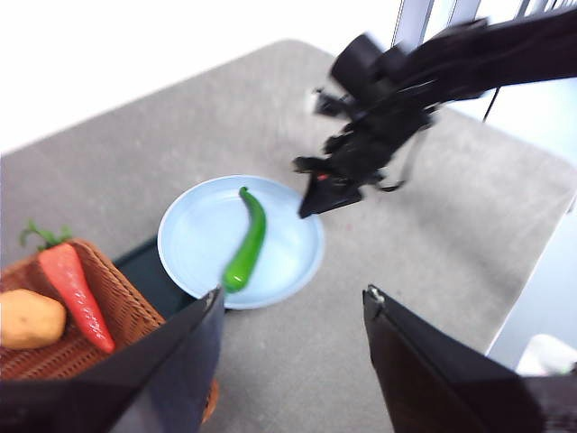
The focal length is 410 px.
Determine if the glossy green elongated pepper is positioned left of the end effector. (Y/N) Y
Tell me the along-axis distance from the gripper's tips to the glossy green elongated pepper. 364 millimetres
